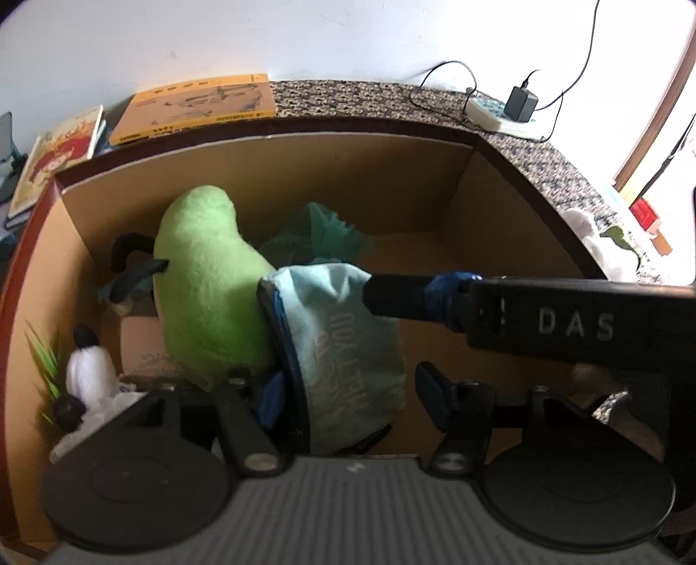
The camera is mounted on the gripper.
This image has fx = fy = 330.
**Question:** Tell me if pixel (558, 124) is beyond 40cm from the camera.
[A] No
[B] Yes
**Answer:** B

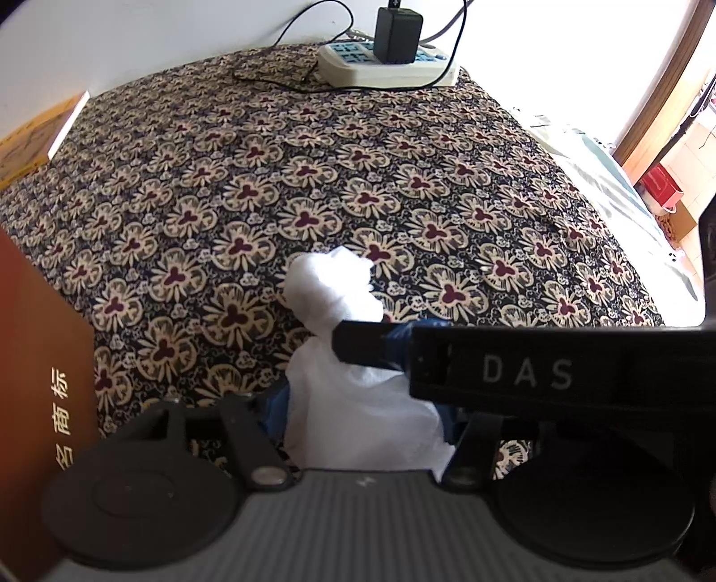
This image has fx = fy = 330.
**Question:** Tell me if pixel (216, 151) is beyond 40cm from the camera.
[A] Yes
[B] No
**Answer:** B

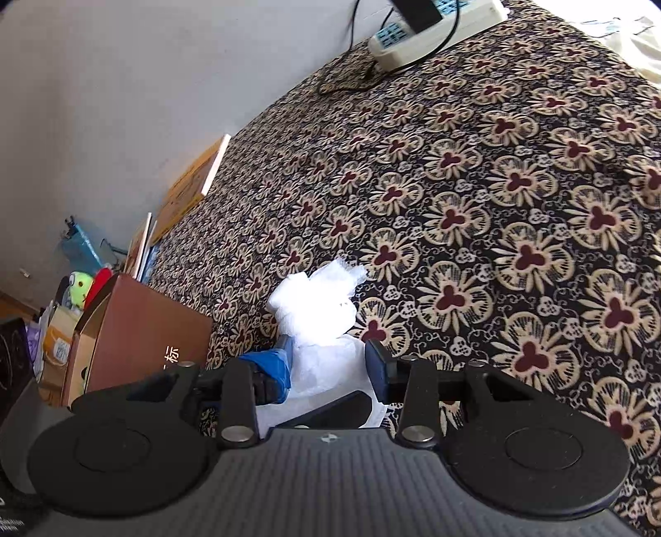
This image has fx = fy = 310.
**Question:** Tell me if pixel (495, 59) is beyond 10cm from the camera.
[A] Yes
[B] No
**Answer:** A

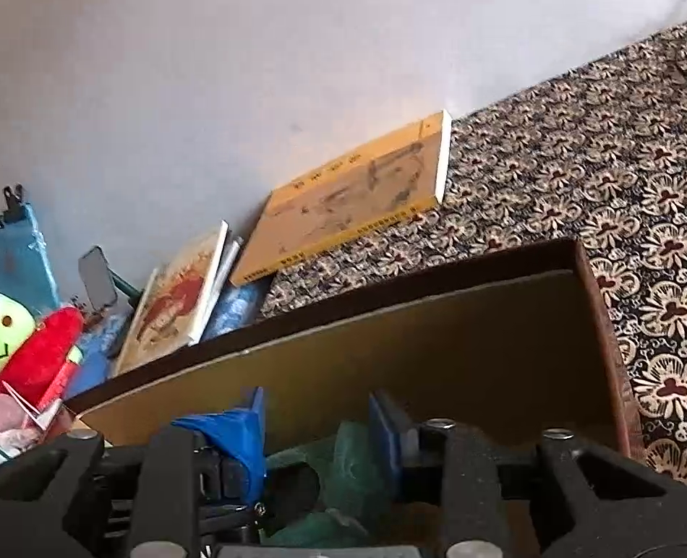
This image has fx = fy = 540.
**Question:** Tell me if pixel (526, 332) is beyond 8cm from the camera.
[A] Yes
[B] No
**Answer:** A

